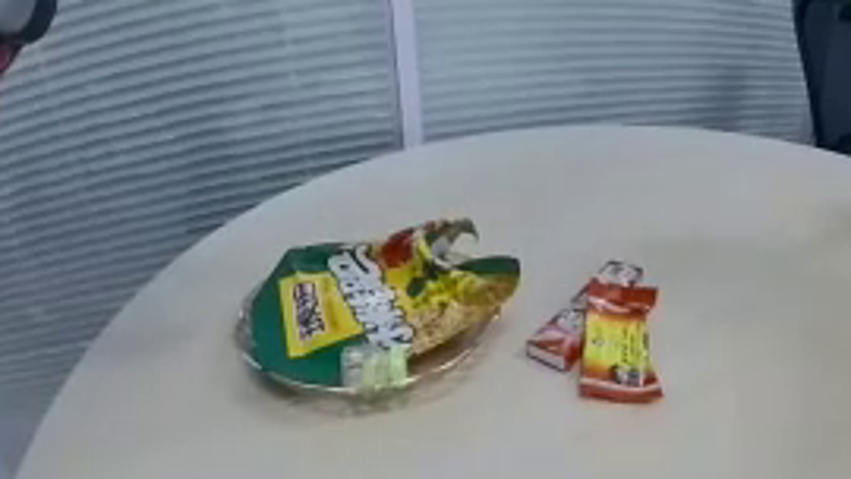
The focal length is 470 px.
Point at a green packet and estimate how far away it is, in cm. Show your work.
Position in the image: (345, 313)
Endpoints: (249, 336), (515, 285)
Size in the image = sqrt((515 - 249)**2 + (336 - 285)**2) = 271 px
Actual size ~ 16.0 cm
Depth = focal length * actual size / size in the image = 470 * 16.0 / 271 = 27.7 cm
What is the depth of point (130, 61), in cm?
62.1
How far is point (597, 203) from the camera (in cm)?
43.8
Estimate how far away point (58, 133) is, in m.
0.64
